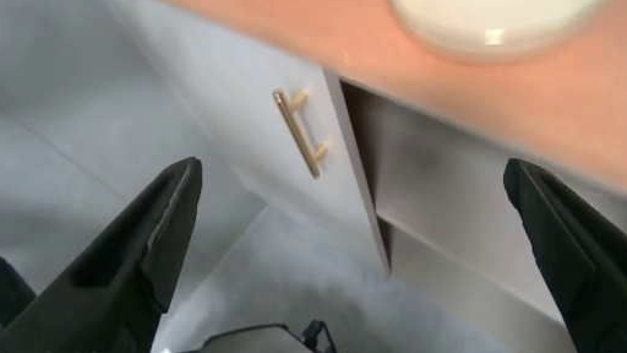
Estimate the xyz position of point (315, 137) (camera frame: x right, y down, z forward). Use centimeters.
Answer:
(0.3, -4.7, 48.3)

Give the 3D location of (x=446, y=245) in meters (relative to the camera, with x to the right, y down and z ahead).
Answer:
(0.191, 0.100, 0.565)

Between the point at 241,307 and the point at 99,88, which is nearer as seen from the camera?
the point at 99,88

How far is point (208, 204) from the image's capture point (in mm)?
987

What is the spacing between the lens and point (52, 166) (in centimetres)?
68.5

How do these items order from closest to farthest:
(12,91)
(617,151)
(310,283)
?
(617,151)
(12,91)
(310,283)

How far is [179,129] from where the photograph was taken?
82.9 centimetres

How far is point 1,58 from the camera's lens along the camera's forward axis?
22.52 inches

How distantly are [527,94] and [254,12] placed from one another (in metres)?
0.235

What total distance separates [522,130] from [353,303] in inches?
32.15

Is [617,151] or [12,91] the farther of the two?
[12,91]

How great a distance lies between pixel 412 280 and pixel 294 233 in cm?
37.4

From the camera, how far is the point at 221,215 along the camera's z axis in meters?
1.038

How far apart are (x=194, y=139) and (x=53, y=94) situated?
28.0 centimetres

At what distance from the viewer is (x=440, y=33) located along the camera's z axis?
0.246 metres

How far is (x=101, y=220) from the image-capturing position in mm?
793

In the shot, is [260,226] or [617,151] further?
[260,226]

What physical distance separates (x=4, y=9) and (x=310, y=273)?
2.607 ft

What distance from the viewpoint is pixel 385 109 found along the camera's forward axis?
2.197 feet

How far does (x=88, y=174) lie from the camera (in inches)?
28.95

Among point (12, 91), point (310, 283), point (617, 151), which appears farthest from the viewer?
point (310, 283)

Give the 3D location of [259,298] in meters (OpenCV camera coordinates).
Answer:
(-0.141, 0.317, 1.037)

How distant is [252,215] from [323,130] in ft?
2.358
